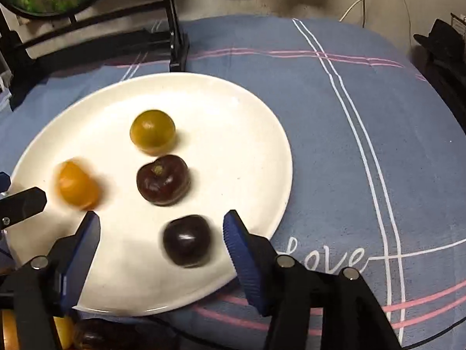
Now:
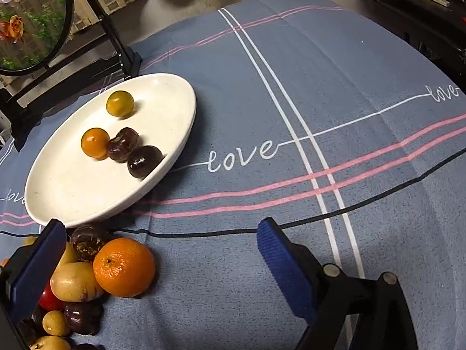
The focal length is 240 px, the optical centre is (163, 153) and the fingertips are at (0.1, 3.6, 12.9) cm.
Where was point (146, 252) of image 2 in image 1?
out of view
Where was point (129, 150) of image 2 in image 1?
[174, 196]
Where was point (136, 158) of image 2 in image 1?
[181, 232]
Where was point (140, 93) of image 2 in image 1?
[204, 103]
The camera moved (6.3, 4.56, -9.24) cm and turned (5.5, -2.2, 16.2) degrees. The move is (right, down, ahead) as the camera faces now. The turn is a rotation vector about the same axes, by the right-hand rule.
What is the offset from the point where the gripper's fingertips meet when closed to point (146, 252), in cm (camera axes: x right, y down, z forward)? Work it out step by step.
In image 1: out of view, so can't triangulate
Estimated depth ≈ 16.0 cm
Right of the camera ≈ -1.2 cm
Down from the camera ≈ 7.0 cm
From the fingertips = (right, down, depth) - fingertips = (-1.2, 7.0, 16.0) - (0.1, 3.6, 12.9) = (-1.3, 3.4, 3.1) cm
Between the fingers? no
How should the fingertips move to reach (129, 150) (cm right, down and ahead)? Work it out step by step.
In image 1: (174, 196)
Lens distortion: small
Corrected for the turn = (174, 196) rotated by (-5.5, 2.2, -16.2) degrees = (199, 214)
Parallax in x = 199 - 129 = 70 px
Pixels from centre = 199 - 163 = 36 px
Depth = (focal length * move right - pixels from centre * move ahead) / parallax = (240 * 6.3 - 36 * (-9.24)) / 70 = (1512 - (-332.64)) / 70 = 1844.64 / 70 = 26.4 cm
Right of the camera = (x - centre x) * depth / focal length = (129 - 163) * 26.4 / 240 = -3.7 cm
Down from the camera = (y - centre y) * depth / focal length = (150 - 153) * 26.4 / 240 = -0.3 cm
From the fingertips = (right, down, depth) - fingertips = (-3.7, -0.3, 26.4) - (0.1, 3.6, 12.9) = (-3.8, -3.9, 13.5) cm
Between the fingers? no
